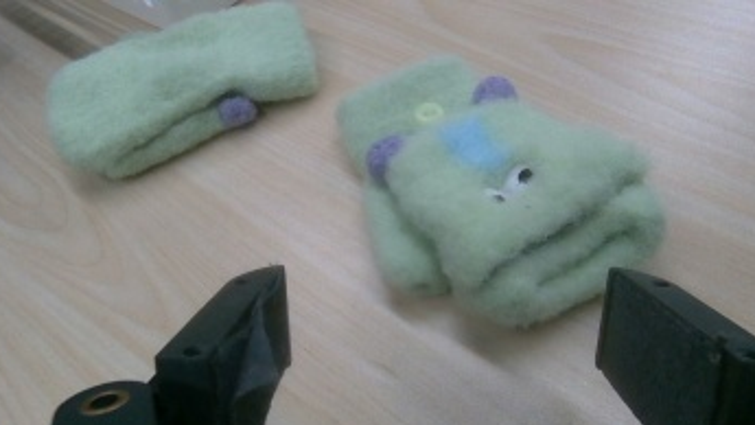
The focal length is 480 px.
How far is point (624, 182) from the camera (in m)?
0.133
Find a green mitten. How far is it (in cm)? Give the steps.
Location: (169, 86)
Edges: (53, 141), (302, 28)
Apparent size = √((302 − 53)² + (141 − 28)²) = 273 px
True size ≈ 11.6 cm
Depth = focal length × true size / apparent size = 480 × 11.6 / 273 = 20.4 cm
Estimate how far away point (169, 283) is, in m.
0.175
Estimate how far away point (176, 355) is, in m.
0.063
